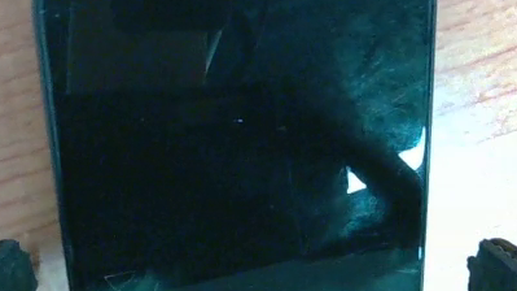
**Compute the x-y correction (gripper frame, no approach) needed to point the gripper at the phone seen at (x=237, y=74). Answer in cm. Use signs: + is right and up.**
-0.2, 3.6

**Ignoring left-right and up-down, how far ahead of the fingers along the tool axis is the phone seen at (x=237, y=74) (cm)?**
0.9

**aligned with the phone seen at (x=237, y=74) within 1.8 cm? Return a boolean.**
false

